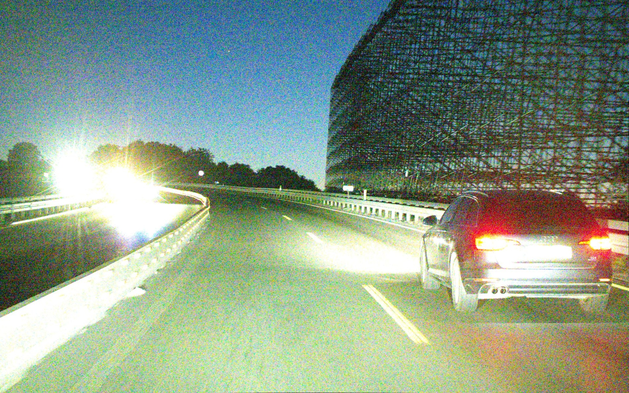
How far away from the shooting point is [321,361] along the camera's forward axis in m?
9.53

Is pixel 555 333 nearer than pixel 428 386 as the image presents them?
No

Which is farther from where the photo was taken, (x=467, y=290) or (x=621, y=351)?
(x=467, y=290)

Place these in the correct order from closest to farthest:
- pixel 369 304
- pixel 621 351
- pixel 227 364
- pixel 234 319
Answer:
pixel 227 364
pixel 621 351
pixel 234 319
pixel 369 304

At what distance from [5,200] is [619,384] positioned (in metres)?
32.8

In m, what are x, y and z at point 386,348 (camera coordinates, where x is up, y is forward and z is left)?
(-1.43, 10.30, -0.68)

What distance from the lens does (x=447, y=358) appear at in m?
9.86

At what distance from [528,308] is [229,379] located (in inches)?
153

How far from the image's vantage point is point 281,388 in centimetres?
832

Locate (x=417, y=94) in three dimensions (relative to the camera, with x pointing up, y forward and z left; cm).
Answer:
(660, 7632, -715)

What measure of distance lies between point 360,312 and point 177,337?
2.91 m

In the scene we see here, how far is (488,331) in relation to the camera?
38.2ft

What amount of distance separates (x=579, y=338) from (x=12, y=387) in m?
5.76

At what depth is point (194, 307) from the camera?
1363cm

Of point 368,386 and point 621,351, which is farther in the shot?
point 621,351

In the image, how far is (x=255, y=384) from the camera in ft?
28.1

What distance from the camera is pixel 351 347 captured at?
10.5 m

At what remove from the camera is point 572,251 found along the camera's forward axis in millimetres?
11383

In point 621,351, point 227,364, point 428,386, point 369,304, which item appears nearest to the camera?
point 428,386

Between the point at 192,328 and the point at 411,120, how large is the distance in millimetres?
67993

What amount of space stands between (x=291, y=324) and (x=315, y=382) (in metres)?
3.42

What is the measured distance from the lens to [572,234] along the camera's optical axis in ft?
37.5

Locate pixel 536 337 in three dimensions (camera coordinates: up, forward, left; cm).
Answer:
(-144, 1123, -224)
